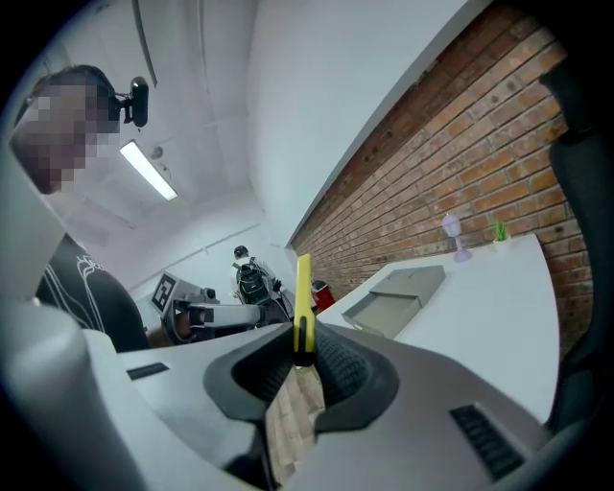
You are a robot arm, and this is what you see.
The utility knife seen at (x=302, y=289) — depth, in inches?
4.7 inches
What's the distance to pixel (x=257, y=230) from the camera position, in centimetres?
267.4 centimetres
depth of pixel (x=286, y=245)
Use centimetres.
250.8 centimetres
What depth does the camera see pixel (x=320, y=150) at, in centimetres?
79.0 centimetres
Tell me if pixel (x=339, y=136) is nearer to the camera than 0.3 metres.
no
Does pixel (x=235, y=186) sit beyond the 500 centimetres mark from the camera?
no
